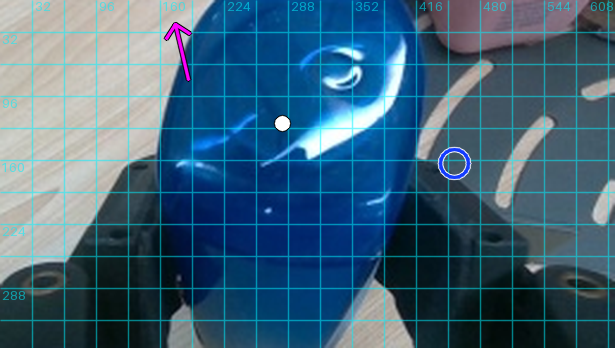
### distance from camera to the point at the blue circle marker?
Roughly 25.2 cm.

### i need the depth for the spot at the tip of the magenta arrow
Roughly 27.8 cm.

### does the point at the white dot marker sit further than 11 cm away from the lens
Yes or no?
No.

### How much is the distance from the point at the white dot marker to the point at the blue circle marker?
Roughly 18.5 cm.

